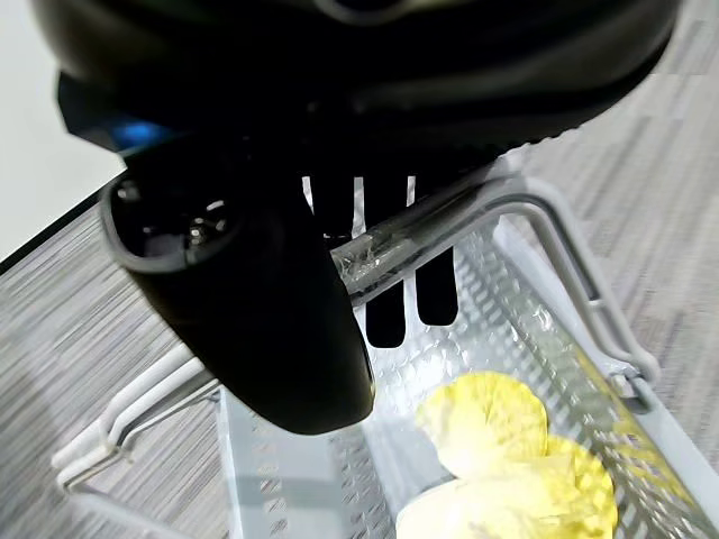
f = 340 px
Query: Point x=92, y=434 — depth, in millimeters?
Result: About 144mm
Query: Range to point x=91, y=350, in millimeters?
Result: About 1146mm
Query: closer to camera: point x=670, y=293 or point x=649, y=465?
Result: Point x=649, y=465
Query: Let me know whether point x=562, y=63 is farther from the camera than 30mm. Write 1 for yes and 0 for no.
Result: 1
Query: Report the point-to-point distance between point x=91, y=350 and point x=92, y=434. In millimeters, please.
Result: About 1290mm
